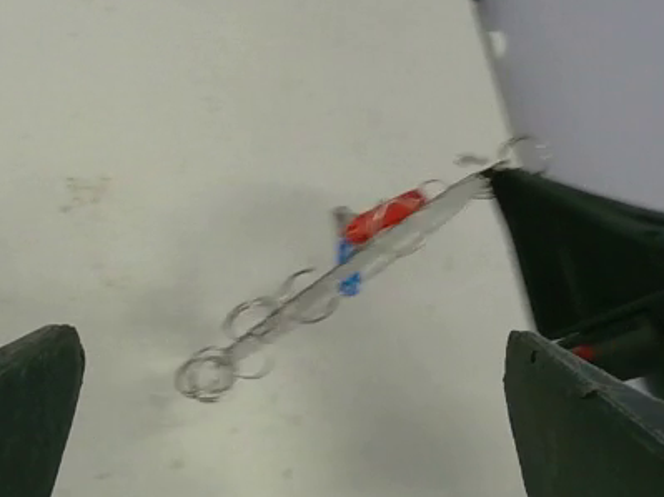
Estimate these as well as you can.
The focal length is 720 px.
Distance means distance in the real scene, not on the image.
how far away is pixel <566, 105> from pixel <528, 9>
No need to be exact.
Around 138 mm.
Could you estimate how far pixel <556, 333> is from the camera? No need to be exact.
Around 312 mm.
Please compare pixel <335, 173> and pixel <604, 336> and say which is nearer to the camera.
Pixel <604, 336>.
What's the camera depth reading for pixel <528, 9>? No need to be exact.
Around 884 mm.
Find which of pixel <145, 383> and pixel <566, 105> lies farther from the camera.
Pixel <566, 105>.
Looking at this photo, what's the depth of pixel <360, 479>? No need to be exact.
Around 476 mm.
